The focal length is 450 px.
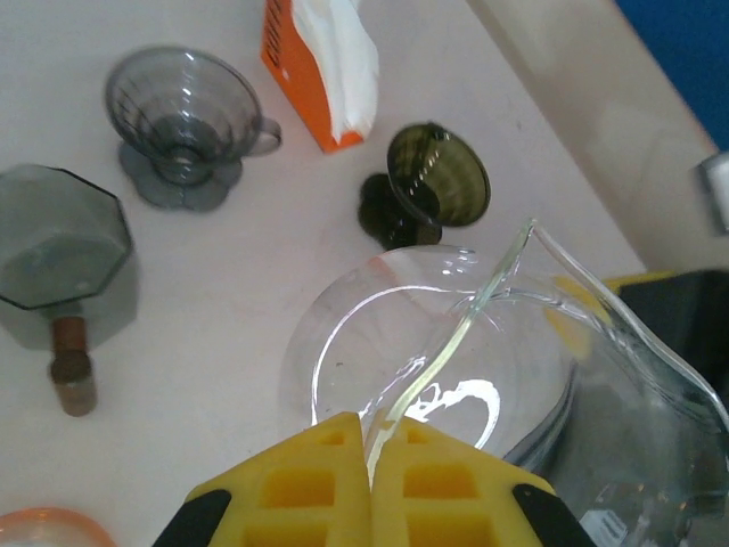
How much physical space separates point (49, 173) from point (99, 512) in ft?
0.689

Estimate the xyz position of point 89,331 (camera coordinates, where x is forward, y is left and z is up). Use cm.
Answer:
(31.3, 19.5, -4.1)

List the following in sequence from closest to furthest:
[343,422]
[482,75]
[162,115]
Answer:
[343,422]
[162,115]
[482,75]

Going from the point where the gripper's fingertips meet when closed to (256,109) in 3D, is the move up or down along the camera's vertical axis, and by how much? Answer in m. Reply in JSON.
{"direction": "up", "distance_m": 0.160}

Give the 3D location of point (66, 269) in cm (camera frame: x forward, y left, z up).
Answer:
(31.8, 21.4, 0.3)

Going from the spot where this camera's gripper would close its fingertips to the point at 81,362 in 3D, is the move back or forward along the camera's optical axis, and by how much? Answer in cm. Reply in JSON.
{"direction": "forward", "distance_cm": 13.3}

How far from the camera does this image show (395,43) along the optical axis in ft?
1.841

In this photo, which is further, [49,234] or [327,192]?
[327,192]

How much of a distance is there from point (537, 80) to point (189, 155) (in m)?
0.557

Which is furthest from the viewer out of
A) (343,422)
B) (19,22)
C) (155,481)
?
(19,22)

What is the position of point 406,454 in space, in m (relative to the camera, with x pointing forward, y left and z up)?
(0.073, -0.007, -0.030)

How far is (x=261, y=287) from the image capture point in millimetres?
377

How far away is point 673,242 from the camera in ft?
2.053

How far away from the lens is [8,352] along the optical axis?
29.1cm

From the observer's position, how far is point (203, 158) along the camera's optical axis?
364 mm

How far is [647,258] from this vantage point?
66.0cm

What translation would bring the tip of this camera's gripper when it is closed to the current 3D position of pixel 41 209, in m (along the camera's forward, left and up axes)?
(0.148, 0.178, 0.070)

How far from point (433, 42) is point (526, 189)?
9.19 inches

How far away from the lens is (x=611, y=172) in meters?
0.654

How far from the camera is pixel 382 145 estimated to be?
491 millimetres

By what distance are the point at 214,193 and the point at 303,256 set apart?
9.3 cm

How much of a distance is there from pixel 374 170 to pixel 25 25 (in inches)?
12.84

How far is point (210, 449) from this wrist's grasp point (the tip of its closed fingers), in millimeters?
268

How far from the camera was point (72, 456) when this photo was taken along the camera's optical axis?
0.286 meters

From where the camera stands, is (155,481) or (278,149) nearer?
(155,481)

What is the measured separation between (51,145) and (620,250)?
2.115 feet

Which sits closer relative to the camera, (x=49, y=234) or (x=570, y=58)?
(x=49, y=234)
